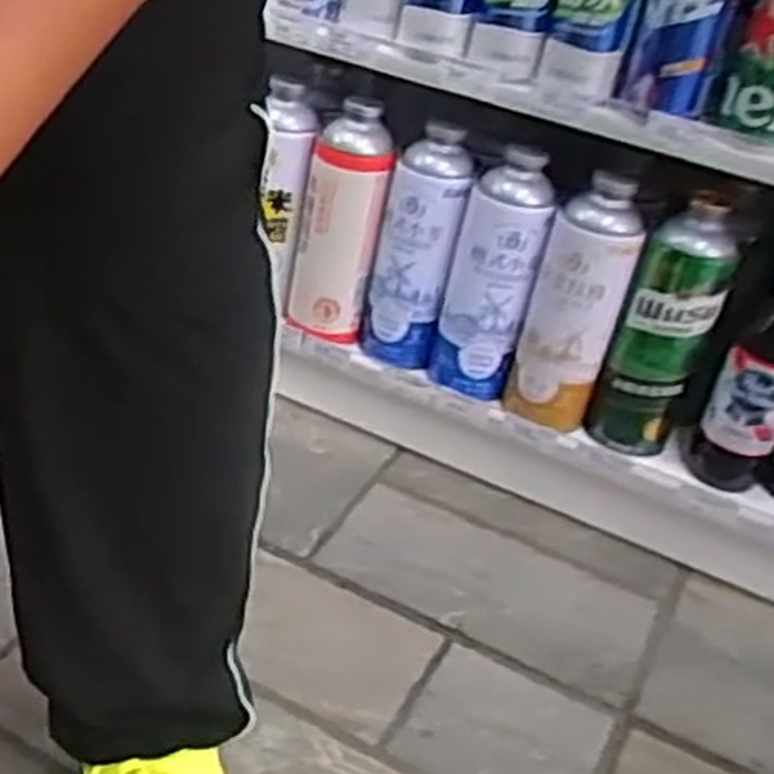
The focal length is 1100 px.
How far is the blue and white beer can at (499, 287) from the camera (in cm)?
107.1
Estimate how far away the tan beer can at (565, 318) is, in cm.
103.6
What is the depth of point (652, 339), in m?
0.98
